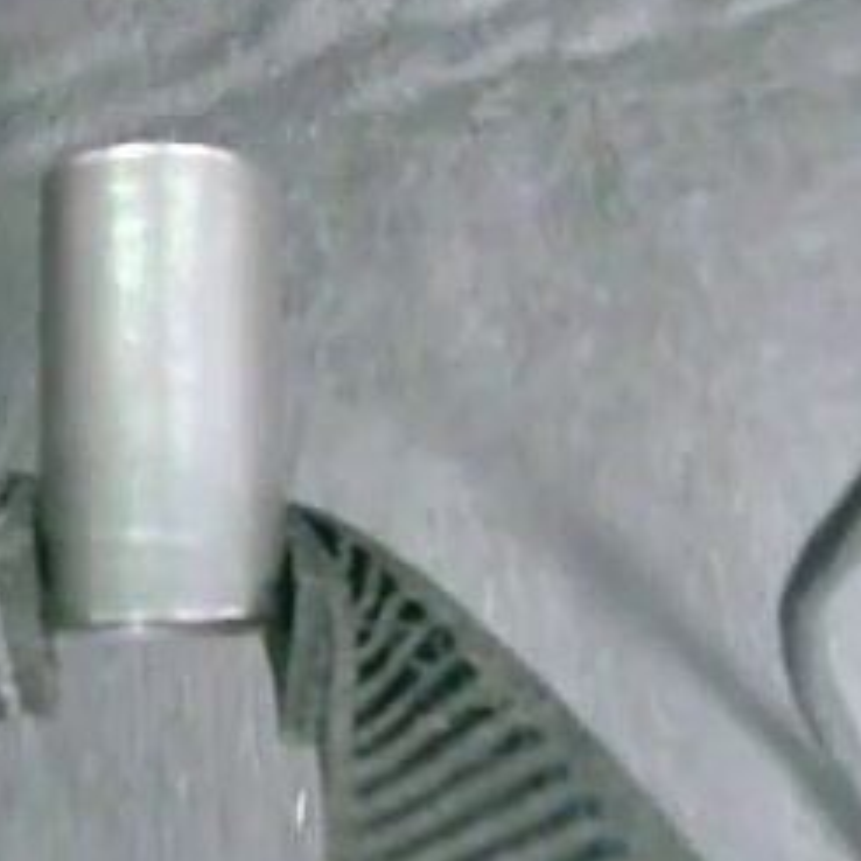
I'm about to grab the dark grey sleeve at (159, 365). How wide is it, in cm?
Approximately 1.9 centimeters

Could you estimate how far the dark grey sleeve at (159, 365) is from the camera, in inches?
Approximately 4.9 inches

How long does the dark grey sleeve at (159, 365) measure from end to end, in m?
Approximately 0.039 meters

